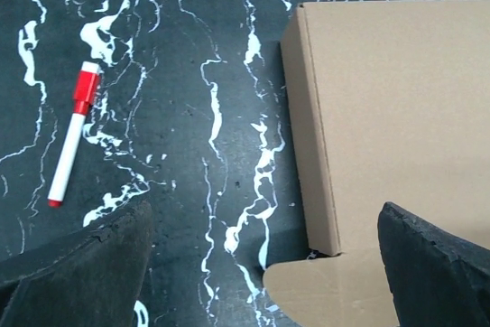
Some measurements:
1. Ignoring left-right and up-down, how far ahead of the fingers along the approach axis is the box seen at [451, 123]?
[A] 23.5cm
[B] 12.6cm
[C] 6.8cm
B
2. How far apart are the fingertips and the red-capped white marker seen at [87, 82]?
[A] 61.1cm
[B] 36.2cm
[C] 102.9cm
[D] 21.5cm
D
